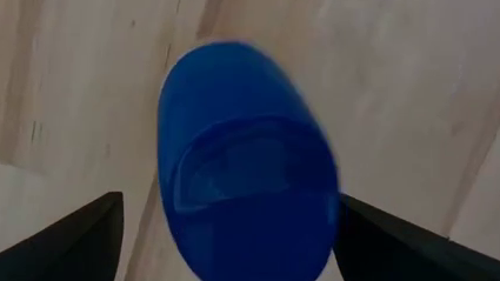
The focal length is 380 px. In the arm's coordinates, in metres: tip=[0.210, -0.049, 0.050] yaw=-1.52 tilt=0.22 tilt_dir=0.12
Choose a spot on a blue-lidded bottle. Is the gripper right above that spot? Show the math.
Blue-lidded bottle: pixel (248, 184)
Where the gripper would land: (233, 214)
Gap right in the picture: about 0.002 m
Gap up in the picture: about 0.015 m
Picture right, in the arm's axes = (cos(yaw), sin(yaw)) = (cos(-1.52), sin(-1.52)) = (0.051, -0.999)
Picture up, in the arm's axes = (-sin(yaw), cos(yaw)) = (0.999, 0.051)
Move = gap right * picture right + gap up * picture up = 0.002 * (0.051, -0.999) + 0.015 * (0.999, 0.051) = (0.015, -0.001) m
Target = tip + move = (0.210, -0.049) + (0.015, -0.001) = (0.225, -0.050) m
Length of the move = sqrt(0.015^2 + (-0.001)^2) = 0.015 m
Lined up (within 0.02 m)? 0.015 < 0.02, so yes
